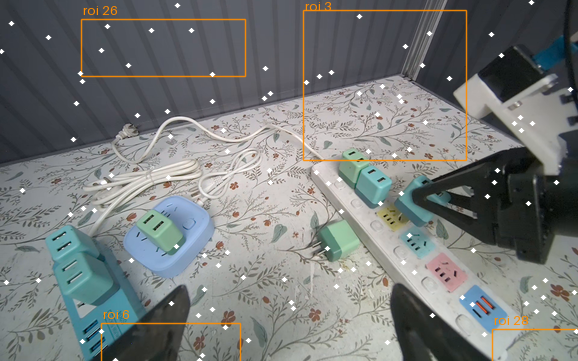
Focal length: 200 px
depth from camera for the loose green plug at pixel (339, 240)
0.278 m.
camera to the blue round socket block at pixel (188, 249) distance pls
The blue round socket block at pixel (188, 249) sits about 0.273 m away.
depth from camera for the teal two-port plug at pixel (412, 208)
0.249 m.
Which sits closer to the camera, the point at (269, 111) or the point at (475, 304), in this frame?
The point at (475, 304) is nearer the lens.
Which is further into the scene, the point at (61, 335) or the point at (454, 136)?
The point at (454, 136).
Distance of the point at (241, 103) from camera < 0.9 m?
Yep
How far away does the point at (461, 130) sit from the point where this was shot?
0.477 m, roughly.
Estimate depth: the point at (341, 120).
It's about 0.511 m away.
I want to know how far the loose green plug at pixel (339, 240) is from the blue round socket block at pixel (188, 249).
Around 0.206 m, point to point.
